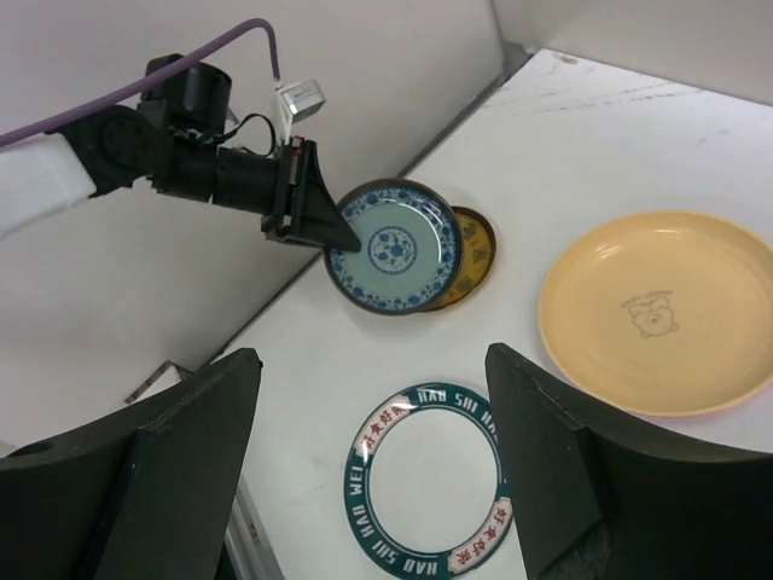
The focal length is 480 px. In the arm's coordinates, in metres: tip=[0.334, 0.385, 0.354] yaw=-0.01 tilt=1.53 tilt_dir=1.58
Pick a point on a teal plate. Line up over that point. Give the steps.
Teal plate: pixel (404, 268)
Spot straight below the gripper: (560, 533)
Error right in the picture: about -0.098 m
Error up in the picture: about 0.256 m
Picture right, in the arm's axes = (cos(yaw), sin(yaw)) = (cos(-0.01), sin(-0.01)) = (1.000, -0.010)
Picture up, in the arm's axes = (-sin(yaw), cos(yaw)) = (0.010, 1.000)
Move = error right * picture right + error up * picture up = -0.098 * (1.000, -0.010) + 0.256 * (0.010, 1.000) = (-0.095, 0.257) m
Goal = tip + move = (0.334, 0.385) + (-0.095, 0.257) = (0.239, 0.642) m
Distance to move = sqrt((-0.095)^2 + 0.257^2) = 0.274 m
Lined up before moving (within 0.02 m)? 0.274 >= 0.02, so no
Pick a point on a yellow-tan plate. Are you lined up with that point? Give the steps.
Yellow-tan plate: pixel (656, 305)
Spot straight below the gripper: (560, 533)
Error right in the picture: about 0.124 m
Error up in the picture: about 0.174 m
Picture right, in the arm's axes = (cos(yaw), sin(yaw)) = (cos(-0.01), sin(-0.01)) = (1.000, -0.010)
Picture up, in the arm's axes = (-sin(yaw), cos(yaw)) = (0.010, 1.000)
Move = error right * picture right + error up * picture up = 0.124 * (1.000, -0.010) + 0.174 * (0.010, 1.000) = (0.126, 0.173) m
Goal = tip + move = (0.334, 0.385) + (0.126, 0.173) = (0.460, 0.558) m
Distance to move = sqrt(0.126^2 + 0.173^2) = 0.214 m
Lined up (within 0.02 m)? 0.214 >= 0.02, so no
